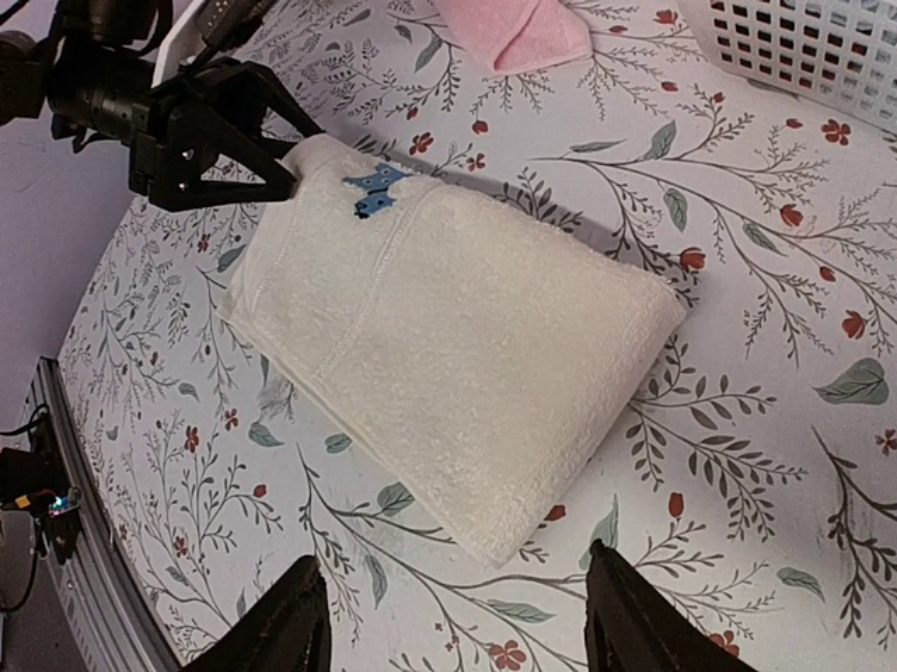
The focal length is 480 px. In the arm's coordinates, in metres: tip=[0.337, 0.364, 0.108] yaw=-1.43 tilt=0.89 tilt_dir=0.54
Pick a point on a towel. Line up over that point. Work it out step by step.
Towel: pixel (468, 342)
Going straight down, the gripper lands at: (563, 539)
Offset right in the picture: about -0.031 m
Offset up in the picture: about 0.083 m
Picture right, in the arm's axes = (cos(yaw), sin(yaw)) = (cos(-1.43), sin(-1.43)) = (0.140, -0.990)
Picture up, in the arm's axes = (-sin(yaw), cos(yaw)) = (0.990, 0.140)
Move = offset right * picture right + offset up * picture up = -0.031 * (0.140, -0.990) + 0.083 * (0.990, 0.140) = (0.078, 0.042) m
Target = tip + move = (0.337, 0.364) + (0.078, 0.042) = (0.415, 0.406) m
Distance to move = sqrt(0.078^2 + 0.042^2) = 0.089 m
Lined up to begin with (within 0.02 m)? 0.089 >= 0.02, so no
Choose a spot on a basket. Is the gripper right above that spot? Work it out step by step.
Basket: pixel (827, 52)
Going straight down, the gripper lands at: (563, 539)
Offset right in the picture: about 0.152 m
Offset up in the picture: about 0.166 m
Picture right, in the arm's axes = (cos(yaw), sin(yaw)) = (cos(-1.43), sin(-1.43)) = (0.140, -0.990)
Picture up, in the arm's axes = (-sin(yaw), cos(yaw)) = (0.990, 0.140)
Move = offset right * picture right + offset up * picture up = 0.152 * (0.140, -0.990) + 0.166 * (0.990, 0.140) = (0.186, -0.127) m
Target = tip + move = (0.337, 0.364) + (0.186, -0.127) = (0.523, 0.237) m
Distance to move = sqrt(0.186^2 + (-0.127)^2) = 0.225 m
Lined up (within 0.02 m)? 0.225 >= 0.02, so no
